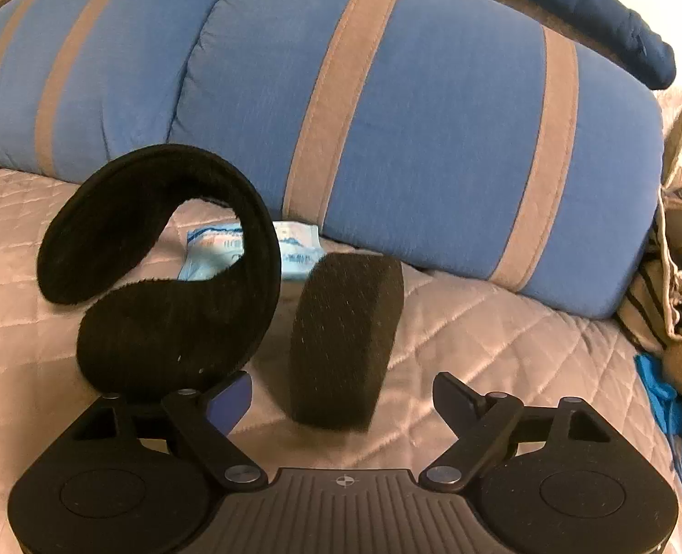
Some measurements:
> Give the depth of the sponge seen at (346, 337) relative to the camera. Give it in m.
0.161
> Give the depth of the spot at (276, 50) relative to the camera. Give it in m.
0.285
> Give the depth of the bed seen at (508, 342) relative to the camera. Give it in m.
0.245
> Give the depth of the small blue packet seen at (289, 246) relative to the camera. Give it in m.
0.291
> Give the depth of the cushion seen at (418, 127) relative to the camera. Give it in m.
0.289
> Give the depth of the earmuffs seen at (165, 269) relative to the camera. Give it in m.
0.252
